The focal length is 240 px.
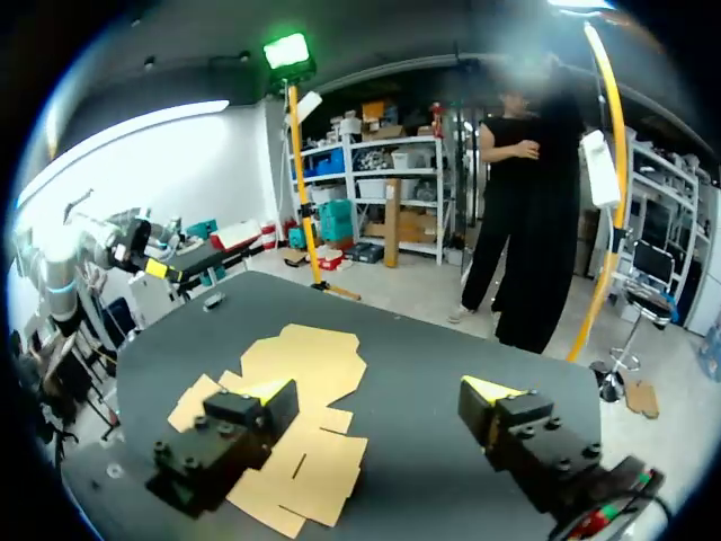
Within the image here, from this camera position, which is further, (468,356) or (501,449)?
(468,356)

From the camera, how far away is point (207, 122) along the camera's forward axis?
2.031m

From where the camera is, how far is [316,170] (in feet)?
10.297

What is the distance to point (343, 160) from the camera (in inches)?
107.08

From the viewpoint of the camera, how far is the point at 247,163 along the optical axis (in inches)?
111.74

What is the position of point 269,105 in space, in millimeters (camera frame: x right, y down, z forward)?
(-1658, -2841, 2548)

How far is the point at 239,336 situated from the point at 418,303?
161.0 cm

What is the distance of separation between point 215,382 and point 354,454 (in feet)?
1.050

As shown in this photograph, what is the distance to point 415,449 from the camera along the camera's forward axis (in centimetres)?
26.6

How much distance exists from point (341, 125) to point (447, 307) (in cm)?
243.0

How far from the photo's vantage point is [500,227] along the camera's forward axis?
1.273m

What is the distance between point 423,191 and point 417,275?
957mm

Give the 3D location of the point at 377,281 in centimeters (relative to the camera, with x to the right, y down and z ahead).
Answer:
(1.2, -7.6, 237.8)

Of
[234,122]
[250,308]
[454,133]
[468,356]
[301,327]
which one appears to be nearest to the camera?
[468,356]

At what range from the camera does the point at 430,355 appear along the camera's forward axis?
1.395ft

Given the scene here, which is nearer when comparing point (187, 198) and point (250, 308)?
point (250, 308)

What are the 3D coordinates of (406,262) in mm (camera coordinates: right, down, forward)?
(344, -313, 2745)

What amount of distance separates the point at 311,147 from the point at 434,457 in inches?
150.14

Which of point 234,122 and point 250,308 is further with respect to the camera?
point 234,122

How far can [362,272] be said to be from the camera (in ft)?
8.515

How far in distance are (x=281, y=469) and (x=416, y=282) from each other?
2.150 m

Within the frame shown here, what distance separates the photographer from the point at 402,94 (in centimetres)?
257.8

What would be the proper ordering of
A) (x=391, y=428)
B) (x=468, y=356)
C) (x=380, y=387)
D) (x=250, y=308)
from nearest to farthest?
1. (x=391, y=428)
2. (x=380, y=387)
3. (x=468, y=356)
4. (x=250, y=308)
